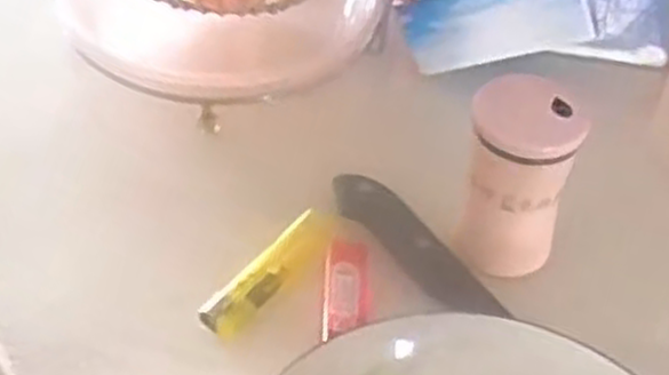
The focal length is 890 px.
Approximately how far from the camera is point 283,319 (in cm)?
39.7

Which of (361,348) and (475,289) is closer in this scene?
(361,348)

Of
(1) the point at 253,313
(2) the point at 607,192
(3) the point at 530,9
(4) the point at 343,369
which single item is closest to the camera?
(4) the point at 343,369

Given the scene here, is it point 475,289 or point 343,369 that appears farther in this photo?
point 475,289

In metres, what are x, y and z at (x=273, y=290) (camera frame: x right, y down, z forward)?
(-0.027, 0.047, 0.402)

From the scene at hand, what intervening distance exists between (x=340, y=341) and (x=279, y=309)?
0.054m

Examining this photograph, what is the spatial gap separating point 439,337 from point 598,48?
273 millimetres

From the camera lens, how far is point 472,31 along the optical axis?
19.62 inches

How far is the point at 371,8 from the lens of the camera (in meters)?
0.527

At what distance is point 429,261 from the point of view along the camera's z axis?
0.410 m

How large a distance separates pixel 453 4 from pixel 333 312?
0.656ft

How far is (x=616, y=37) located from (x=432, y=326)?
0.905ft

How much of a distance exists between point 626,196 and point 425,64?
7.85 inches

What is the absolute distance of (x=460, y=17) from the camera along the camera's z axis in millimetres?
496

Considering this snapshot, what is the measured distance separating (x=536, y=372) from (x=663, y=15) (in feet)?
0.940

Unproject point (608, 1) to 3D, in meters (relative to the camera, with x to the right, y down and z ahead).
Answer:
(0.171, -0.116, 0.547)

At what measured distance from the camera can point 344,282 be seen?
405 millimetres

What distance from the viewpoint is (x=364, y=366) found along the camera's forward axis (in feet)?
1.156

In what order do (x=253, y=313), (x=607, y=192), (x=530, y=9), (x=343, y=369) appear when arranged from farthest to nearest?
1. (x=607, y=192)
2. (x=530, y=9)
3. (x=253, y=313)
4. (x=343, y=369)

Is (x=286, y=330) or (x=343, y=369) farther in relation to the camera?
(x=286, y=330)

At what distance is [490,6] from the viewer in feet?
1.606

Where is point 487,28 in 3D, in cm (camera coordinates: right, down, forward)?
(8.6, -9.0, 49.7)

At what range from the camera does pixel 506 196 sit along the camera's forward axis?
1.281 feet
